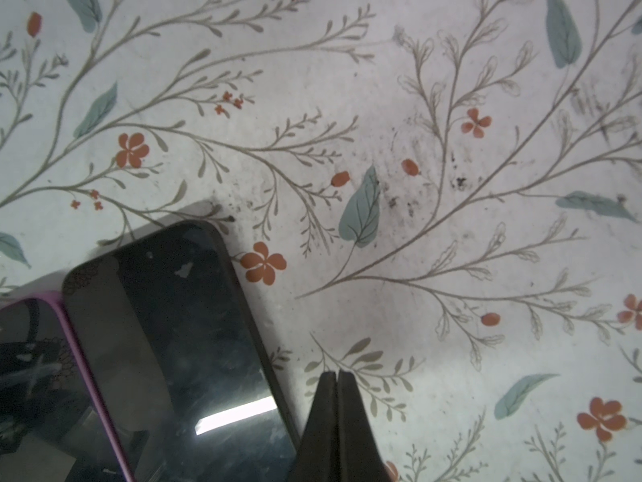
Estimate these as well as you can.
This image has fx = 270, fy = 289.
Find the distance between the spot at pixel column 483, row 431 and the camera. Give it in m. 0.117 m
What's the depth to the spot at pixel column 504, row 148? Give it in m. 0.110 m
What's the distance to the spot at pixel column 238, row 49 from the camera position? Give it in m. 0.119 m
